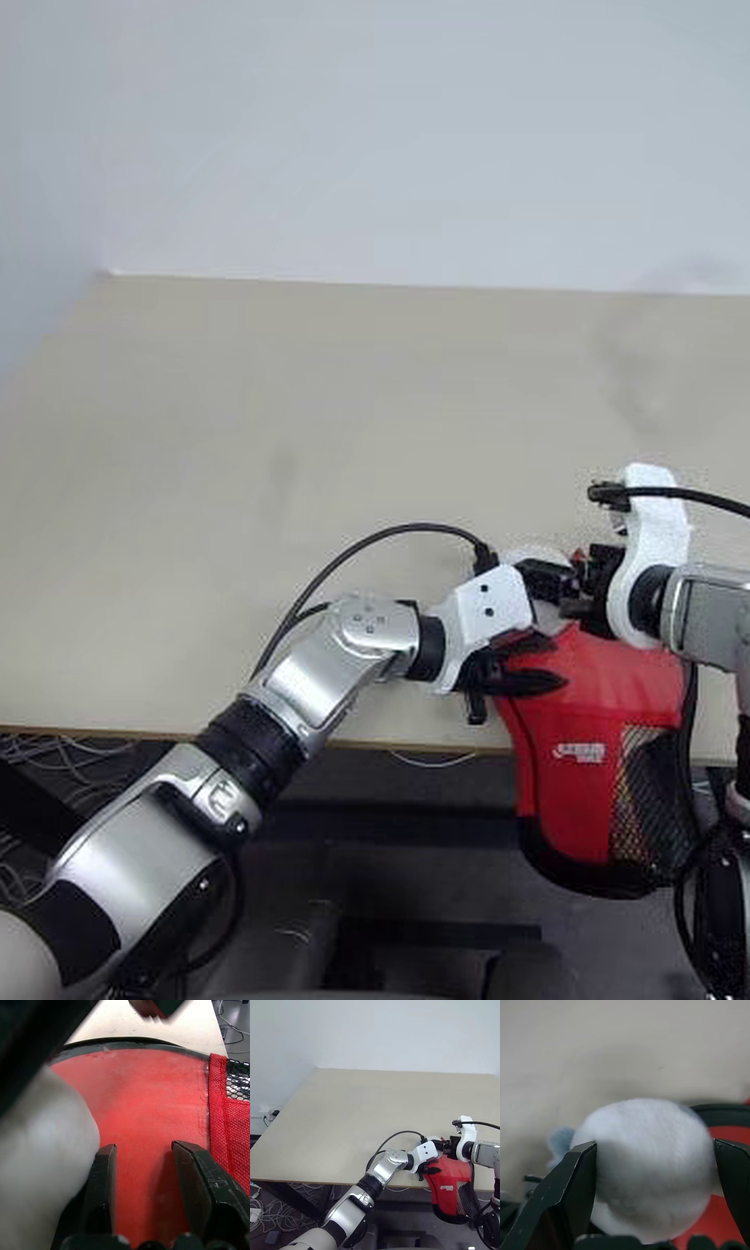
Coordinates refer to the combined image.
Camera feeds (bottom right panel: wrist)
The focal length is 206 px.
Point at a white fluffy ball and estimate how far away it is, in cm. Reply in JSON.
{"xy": [648, 1161], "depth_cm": 8.5}
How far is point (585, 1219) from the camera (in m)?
0.07
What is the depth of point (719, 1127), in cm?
14.9
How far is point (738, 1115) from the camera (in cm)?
14.5
